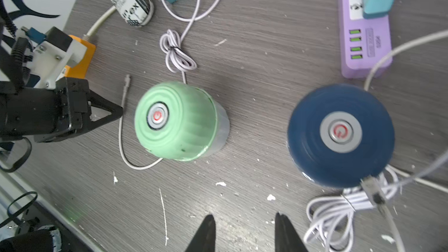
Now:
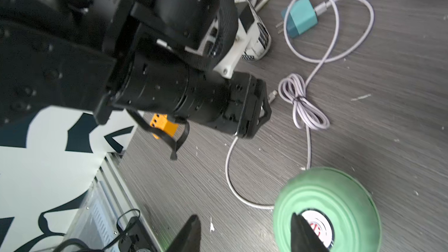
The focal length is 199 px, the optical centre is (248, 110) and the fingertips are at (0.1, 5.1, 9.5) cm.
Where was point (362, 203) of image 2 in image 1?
[198, 98]
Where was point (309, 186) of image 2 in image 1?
[157, 87]
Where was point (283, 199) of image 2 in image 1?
[140, 104]
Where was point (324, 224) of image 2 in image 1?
[163, 110]
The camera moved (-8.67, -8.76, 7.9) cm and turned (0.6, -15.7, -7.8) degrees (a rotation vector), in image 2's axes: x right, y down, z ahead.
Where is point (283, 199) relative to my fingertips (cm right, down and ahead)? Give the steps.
Match in image 1: (140, 104)
Lens distortion: small
With the camera's turn undone = (140, 104) rotated by (-0.6, 15.7, 7.8) degrees = (204, 97)
Parallax in y = 97 - 199 = -102 px
Pixels from centre = 97 - 110 = -13 px
Depth = (focal length * move down - pixels from centre * move ahead) / parallax = (199 * (-8.76) - (-13) * 7.9) / (-102) = (-1743.24 - (-102.7)) / (-102) = -1640.54 / (-102) = 16.1 cm
Right of the camera ≈ 2.9 cm
Down from the camera ≈ 6.7 cm
Offset = (right, down, depth) - fingertips = (2.9, 6.7, 16.1) - (0.1, 5.1, 9.5) = (2.8, 1.6, 6.6) cm
Would closing now pinch that exact spot? no
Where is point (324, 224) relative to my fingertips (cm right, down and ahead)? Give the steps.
Match in image 1: (163, 110)
Lens distortion: small
With the camera's turn undone = (163, 110) rotated by (-0.6, 15.7, 7.8) degrees = (222, 105)
Parallax in y = 105 - 224 = -119 px
Pixels from centre = 105 - 110 = -5 px
Depth = (focal length * move down - pixels from centre * move ahead) / parallax = (199 * (-8.76) - (-5) * 7.9) / (-119) = (-1743.24 - (-39.5)) / (-119) = -1703.74 / (-119) = 14.3 cm
Right of the camera ≈ 5.5 cm
Down from the camera ≈ 7.7 cm
Offset = (right, down, depth) - fingertips = (5.5, 7.7, 14.3) - (0.1, 5.1, 9.5) = (5.4, 2.6, 4.8) cm
Would closing now pinch that exact spot? no
